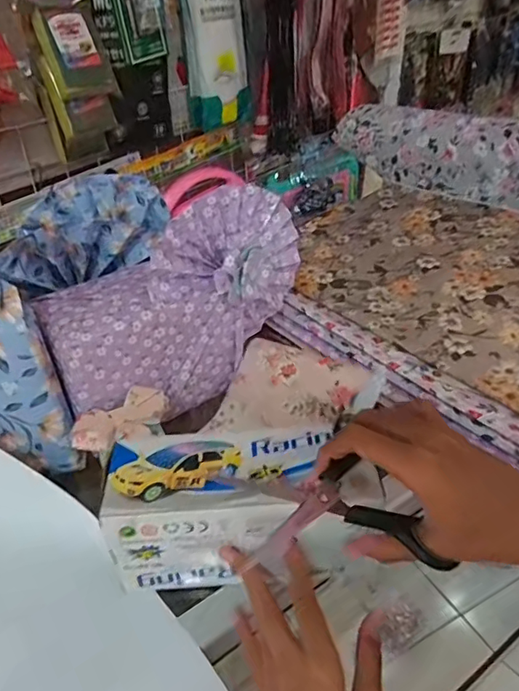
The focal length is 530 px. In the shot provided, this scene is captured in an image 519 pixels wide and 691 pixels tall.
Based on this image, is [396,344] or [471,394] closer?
[471,394]

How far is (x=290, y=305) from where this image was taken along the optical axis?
24.68 inches

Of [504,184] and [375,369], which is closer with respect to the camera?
[375,369]

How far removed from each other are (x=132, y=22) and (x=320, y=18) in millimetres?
358

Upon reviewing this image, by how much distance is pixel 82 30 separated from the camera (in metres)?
0.66

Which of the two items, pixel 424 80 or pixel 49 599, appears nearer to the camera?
pixel 49 599

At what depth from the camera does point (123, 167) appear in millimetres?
845

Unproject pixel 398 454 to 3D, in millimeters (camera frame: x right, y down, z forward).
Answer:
(79, 62, 304)

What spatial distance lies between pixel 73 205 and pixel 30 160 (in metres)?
0.30

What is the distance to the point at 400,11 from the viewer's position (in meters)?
1.03

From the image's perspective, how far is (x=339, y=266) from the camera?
0.69m

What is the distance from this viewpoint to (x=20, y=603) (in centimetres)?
47.4

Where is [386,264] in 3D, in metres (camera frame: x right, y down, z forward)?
(0.160, -0.103, 0.680)

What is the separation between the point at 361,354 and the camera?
0.56 metres

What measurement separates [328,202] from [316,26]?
1.126 ft

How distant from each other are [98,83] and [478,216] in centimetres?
53.5

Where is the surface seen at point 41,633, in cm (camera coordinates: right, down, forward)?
(-19.9, 26.3, 47.2)

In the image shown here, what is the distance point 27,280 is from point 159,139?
47.3 cm

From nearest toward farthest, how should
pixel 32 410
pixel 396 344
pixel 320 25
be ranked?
pixel 32 410 < pixel 396 344 < pixel 320 25

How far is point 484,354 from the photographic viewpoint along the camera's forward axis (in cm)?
53.8

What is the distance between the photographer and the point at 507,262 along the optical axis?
0.64 m

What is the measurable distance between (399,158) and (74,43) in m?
0.48

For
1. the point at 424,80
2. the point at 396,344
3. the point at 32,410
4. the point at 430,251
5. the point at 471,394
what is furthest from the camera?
the point at 424,80
